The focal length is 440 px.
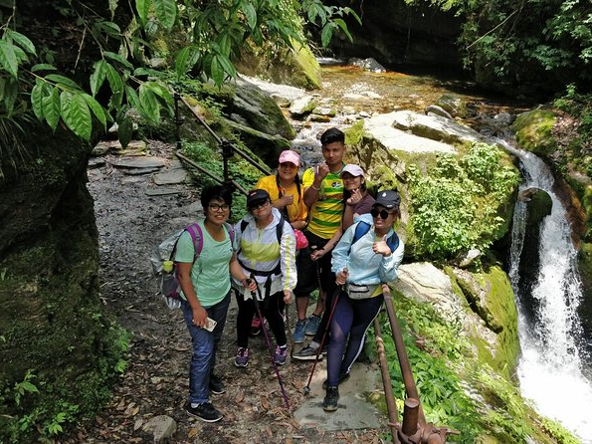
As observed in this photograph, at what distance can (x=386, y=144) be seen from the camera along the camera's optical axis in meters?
9.18

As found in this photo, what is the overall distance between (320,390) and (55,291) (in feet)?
8.01

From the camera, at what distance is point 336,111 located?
52.4 ft

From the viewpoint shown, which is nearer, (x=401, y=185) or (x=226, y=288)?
(x=226, y=288)

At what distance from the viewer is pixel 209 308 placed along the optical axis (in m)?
3.57

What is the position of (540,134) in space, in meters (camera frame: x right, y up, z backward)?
(6.37, 2.27, -11.45)

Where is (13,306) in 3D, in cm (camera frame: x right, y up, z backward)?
(-198, -59, -315)

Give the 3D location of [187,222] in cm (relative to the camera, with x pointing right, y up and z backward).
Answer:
(-171, -1, -707)

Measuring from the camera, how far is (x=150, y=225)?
707 cm

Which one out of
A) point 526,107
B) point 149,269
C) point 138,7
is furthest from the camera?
point 526,107

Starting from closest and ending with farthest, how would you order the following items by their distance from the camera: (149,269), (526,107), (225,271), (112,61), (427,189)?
(112,61) → (225,271) → (149,269) → (427,189) → (526,107)

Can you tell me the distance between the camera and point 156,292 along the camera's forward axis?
18.1ft

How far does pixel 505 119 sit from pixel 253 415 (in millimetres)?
13685

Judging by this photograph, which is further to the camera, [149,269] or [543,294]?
[543,294]

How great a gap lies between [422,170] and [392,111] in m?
7.64

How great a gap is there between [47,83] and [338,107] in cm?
1533

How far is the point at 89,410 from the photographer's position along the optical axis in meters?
3.61

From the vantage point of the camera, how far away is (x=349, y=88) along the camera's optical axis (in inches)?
751

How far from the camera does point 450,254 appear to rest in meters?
8.56

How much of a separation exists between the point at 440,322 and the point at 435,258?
224 cm

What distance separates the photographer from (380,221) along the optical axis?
346 centimetres

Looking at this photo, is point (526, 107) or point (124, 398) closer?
point (124, 398)

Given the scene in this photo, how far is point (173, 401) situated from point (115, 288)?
202 centimetres
